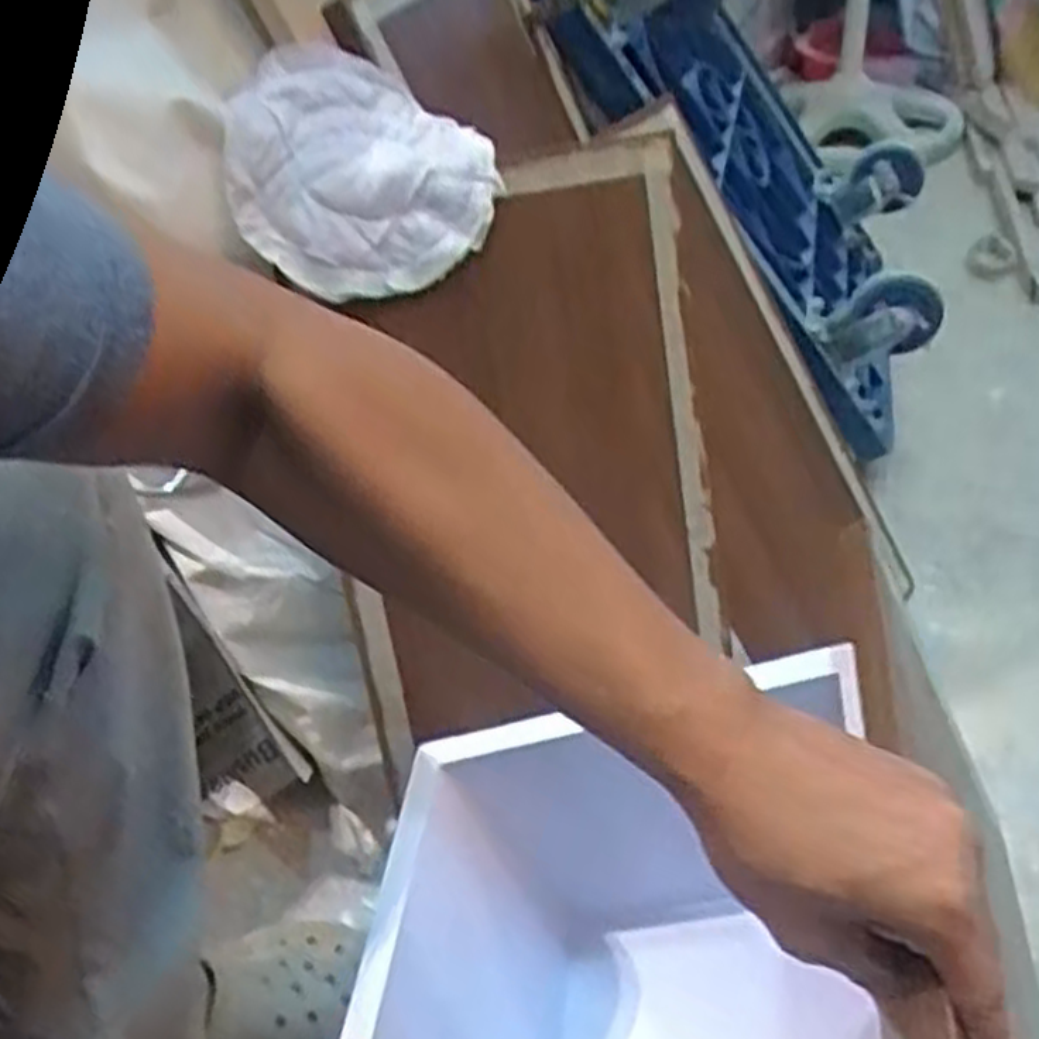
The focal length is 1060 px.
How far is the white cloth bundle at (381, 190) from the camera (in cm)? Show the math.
Opposite edges: (223, 179), (502, 179)
Actual size ≈ 18.3 cm
Size in the image = 502 − 223 = 279 px
Depth = focal length × actual size / size in the image = 1060 × 18.3 / 279 = 69.5 cm
